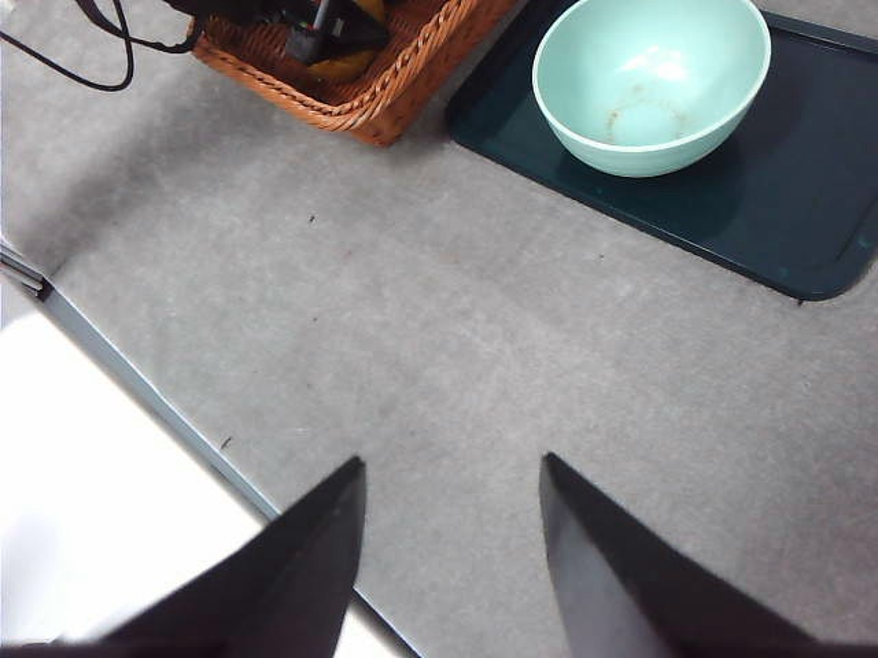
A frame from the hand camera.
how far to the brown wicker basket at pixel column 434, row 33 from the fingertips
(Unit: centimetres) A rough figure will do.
33 cm
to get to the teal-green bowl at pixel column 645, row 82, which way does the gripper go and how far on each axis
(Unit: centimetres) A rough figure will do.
Right by 12 cm / up by 7 cm / forward by 31 cm
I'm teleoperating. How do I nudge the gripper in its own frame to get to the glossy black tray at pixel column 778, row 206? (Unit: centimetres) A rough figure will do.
Right by 18 cm / up by 1 cm / forward by 23 cm
